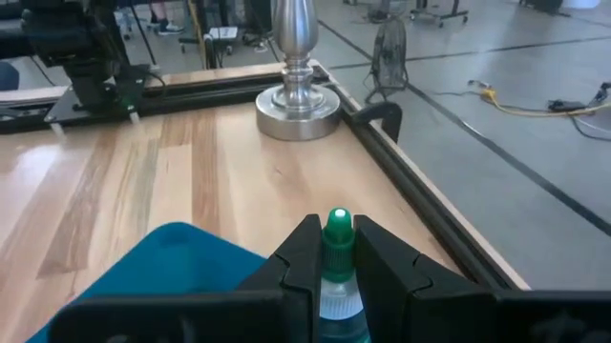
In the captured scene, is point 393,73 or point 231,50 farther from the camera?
point 231,50

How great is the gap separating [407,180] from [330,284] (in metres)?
0.268

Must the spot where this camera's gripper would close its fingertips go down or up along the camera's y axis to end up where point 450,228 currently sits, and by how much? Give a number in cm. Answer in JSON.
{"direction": "down", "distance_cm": 3.3}

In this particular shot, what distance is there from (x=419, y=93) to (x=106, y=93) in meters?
2.451

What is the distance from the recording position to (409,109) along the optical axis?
233.3cm

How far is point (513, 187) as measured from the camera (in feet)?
5.374

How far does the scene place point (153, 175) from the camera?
1.239 ft

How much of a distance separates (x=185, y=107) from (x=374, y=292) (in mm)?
497

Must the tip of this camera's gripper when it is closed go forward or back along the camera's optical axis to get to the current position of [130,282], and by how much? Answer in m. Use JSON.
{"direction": "forward", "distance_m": 0.097}

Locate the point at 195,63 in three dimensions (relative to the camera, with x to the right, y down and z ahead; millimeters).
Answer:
(-1033, -1025, 2887)

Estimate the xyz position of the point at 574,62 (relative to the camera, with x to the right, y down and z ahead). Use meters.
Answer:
(2.638, -1.090, 3.027)

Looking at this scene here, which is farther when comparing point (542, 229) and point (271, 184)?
point (542, 229)

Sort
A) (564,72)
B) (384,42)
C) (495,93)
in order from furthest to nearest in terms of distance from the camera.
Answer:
(564,72), (495,93), (384,42)

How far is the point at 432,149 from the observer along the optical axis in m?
1.916

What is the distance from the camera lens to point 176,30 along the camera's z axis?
12.097 ft

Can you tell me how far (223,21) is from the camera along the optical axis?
348.3 centimetres

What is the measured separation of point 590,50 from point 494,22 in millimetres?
1279

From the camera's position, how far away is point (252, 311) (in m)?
0.036

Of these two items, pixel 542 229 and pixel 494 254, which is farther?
pixel 542 229

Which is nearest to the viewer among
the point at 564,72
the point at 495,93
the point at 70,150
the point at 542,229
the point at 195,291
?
the point at 195,291

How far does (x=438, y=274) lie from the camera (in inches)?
2.54

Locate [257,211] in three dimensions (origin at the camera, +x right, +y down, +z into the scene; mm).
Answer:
(-51, 41, 329)

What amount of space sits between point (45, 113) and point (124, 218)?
27.3 cm

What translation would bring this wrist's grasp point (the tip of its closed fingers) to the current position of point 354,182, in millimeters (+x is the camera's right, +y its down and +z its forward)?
(47, -7, 258)

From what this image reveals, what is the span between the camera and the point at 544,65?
2.981 m

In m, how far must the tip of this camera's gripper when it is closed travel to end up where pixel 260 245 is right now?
0.200

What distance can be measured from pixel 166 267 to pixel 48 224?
18.2cm
